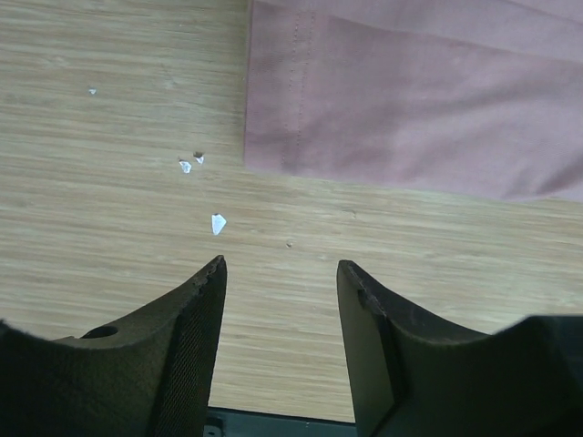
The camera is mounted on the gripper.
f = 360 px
If you faced the camera, which of your ears, right or left, would be farther from the pink cloth near (454, 96)?

right

Placing a thin print of this photo face down on a lightbox and looking down through the paper, which side would the pink cloth near (454, 96) appear on: right or left?

left

